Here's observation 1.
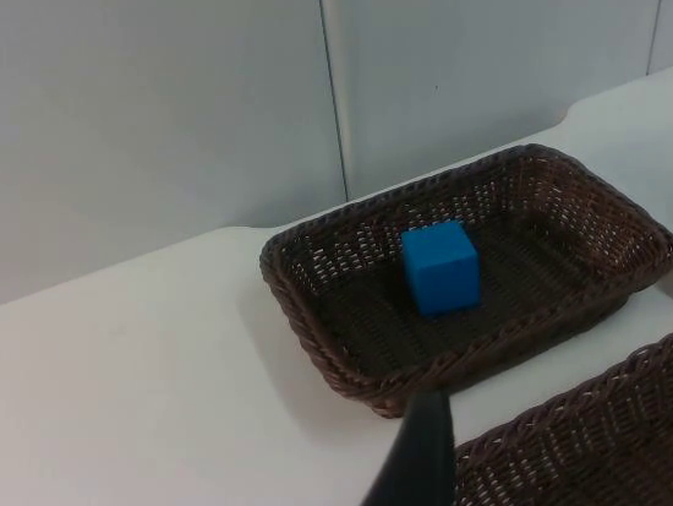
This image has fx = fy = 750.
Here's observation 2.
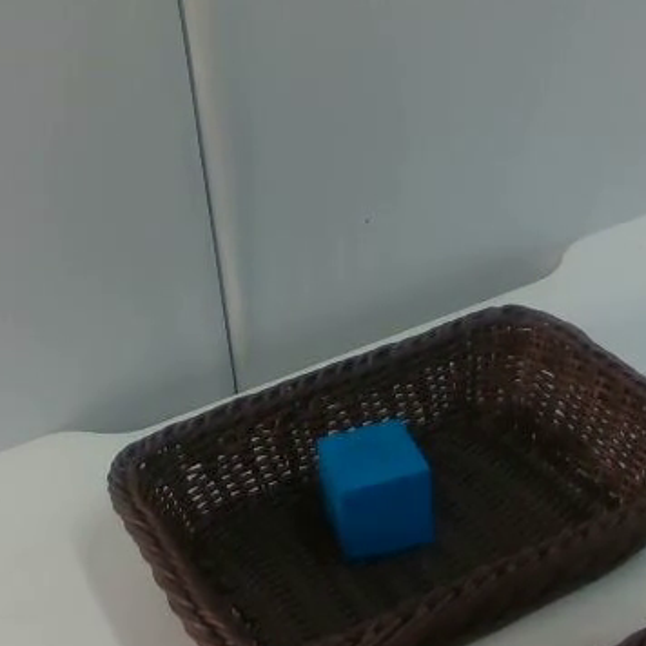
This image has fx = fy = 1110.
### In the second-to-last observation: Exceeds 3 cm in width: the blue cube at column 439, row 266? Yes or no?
yes

